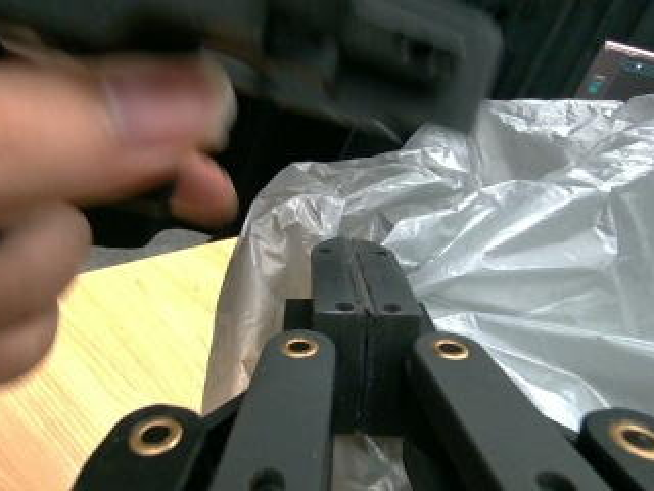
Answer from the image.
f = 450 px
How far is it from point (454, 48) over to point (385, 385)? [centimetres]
6.9 cm.

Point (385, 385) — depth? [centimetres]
9.9 cm.

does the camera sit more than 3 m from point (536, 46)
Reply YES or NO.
NO.

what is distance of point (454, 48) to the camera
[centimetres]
6.4 cm.

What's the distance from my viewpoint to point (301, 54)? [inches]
2.4 in.

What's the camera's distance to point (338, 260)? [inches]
4.8 in.

